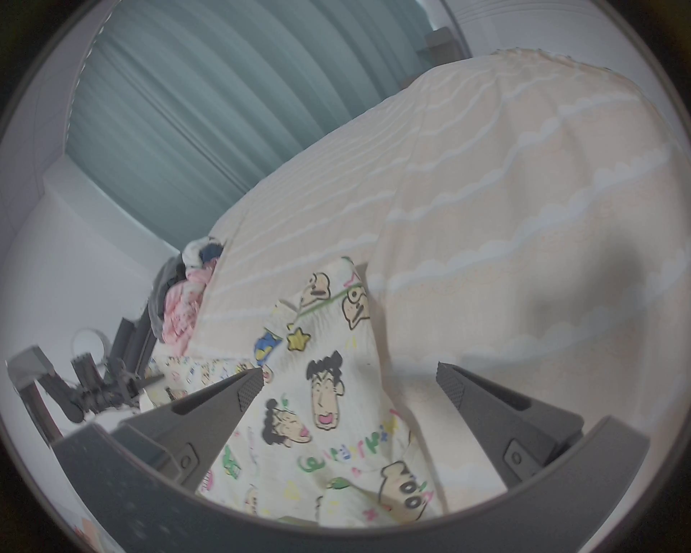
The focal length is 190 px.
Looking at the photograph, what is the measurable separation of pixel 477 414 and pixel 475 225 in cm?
14.2

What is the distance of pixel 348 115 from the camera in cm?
94.0

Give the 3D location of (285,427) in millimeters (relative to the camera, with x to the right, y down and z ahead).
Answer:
(-59, 148, 148)

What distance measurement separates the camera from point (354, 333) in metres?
0.150

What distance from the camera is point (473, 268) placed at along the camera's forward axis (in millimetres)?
126

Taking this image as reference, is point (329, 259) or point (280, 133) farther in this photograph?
point (280, 133)

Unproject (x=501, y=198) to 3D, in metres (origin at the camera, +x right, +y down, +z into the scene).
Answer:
(0.134, -0.067, 0.124)

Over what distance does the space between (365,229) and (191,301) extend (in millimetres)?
559

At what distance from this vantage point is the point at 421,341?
12.8 centimetres

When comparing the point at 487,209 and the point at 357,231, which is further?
the point at 357,231

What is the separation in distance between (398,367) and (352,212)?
0.220 m

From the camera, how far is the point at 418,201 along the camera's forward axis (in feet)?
0.636

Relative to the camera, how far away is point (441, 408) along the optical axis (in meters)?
0.096

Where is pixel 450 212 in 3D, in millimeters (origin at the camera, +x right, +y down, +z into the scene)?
(102, -63, 161)

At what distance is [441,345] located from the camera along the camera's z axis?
11.7cm

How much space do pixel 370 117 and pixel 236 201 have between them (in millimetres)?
1366

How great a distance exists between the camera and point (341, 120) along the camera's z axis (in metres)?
0.972

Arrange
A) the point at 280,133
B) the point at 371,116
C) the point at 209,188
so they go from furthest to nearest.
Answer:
the point at 209,188
the point at 280,133
the point at 371,116

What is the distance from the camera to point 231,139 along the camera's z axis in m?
1.017

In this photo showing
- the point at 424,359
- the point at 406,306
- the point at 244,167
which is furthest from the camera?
the point at 244,167

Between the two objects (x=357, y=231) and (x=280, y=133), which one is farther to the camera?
(x=280, y=133)

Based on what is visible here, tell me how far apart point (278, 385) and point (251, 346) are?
0.307ft

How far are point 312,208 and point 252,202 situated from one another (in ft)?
2.010
